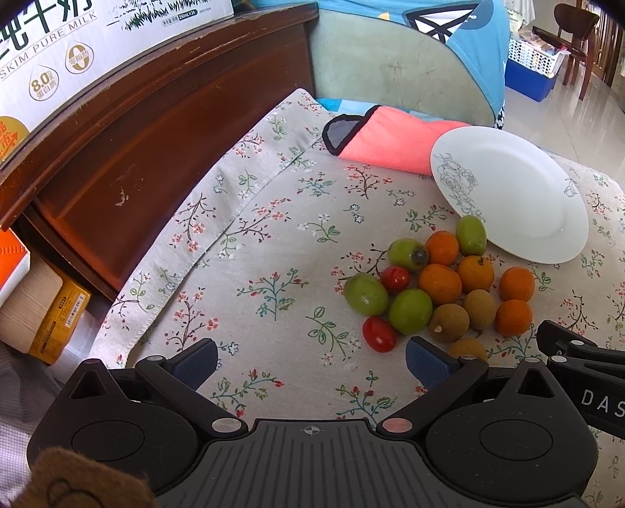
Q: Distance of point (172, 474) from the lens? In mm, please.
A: Roughly 41mm
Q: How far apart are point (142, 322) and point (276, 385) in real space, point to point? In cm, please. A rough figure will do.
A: Roughly 13cm
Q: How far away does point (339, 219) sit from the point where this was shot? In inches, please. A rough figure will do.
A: Roughly 11in
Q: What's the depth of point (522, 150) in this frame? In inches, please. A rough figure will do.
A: Roughly 11in
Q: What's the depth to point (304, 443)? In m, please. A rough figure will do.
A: Roughly 0.06m
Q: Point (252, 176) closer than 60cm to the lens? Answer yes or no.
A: Yes
